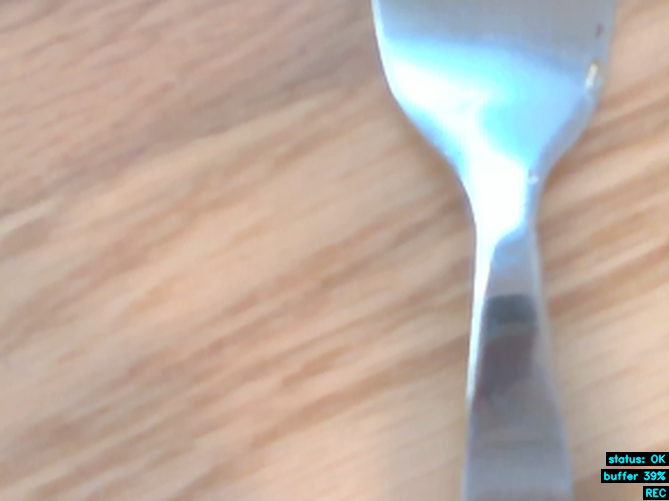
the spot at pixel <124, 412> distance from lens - 14.3 cm
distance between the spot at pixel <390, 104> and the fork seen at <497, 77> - 1.2 cm
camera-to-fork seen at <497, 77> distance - 14.0 cm
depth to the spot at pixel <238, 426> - 14.4 cm
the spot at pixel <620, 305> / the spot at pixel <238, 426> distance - 4.2 cm
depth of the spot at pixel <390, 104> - 14.5 cm
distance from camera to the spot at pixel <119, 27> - 14.3 cm
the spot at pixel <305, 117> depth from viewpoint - 14.4 cm
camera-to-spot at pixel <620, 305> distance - 14.6 cm
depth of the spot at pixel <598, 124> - 14.5 cm
